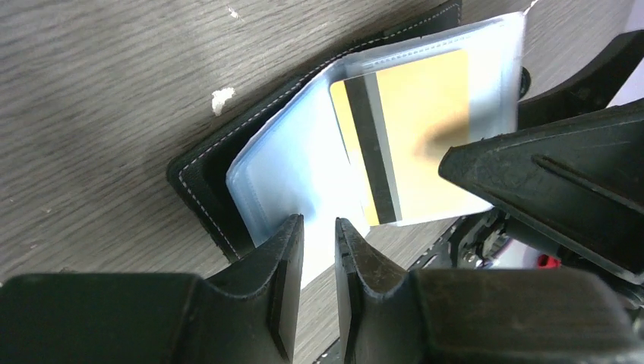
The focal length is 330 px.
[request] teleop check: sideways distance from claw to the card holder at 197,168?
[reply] left 0.041 m
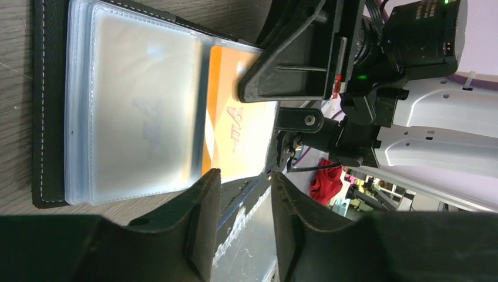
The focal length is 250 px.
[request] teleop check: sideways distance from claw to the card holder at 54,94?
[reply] left 0.084 m
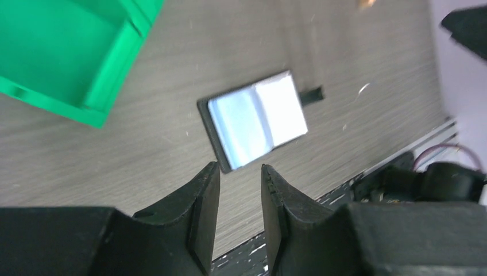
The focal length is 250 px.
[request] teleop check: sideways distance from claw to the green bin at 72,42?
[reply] left 0.173 m
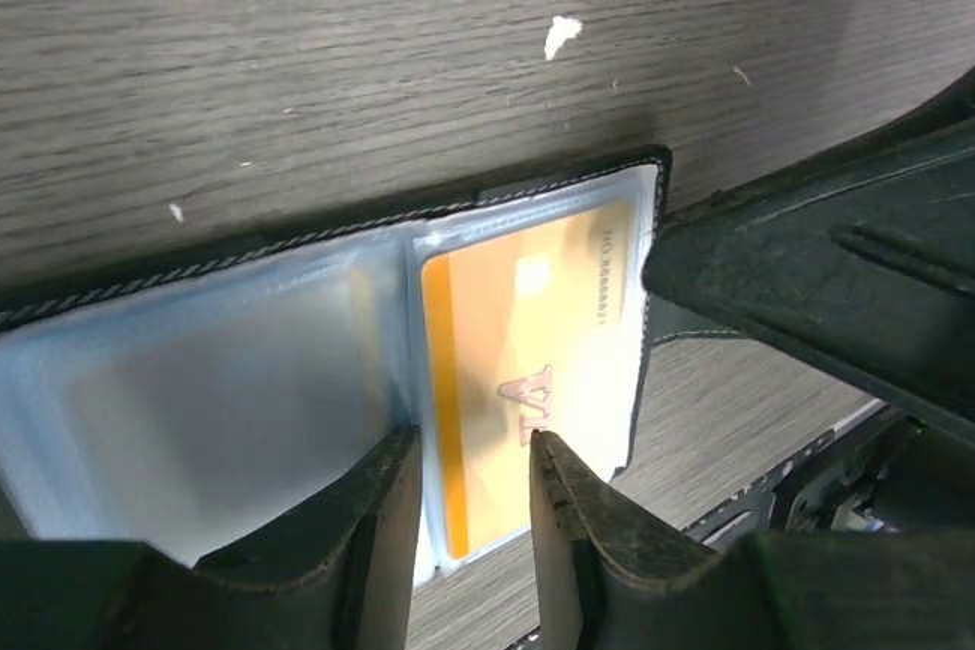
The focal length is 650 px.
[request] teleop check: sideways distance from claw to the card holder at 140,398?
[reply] left 0.054 m
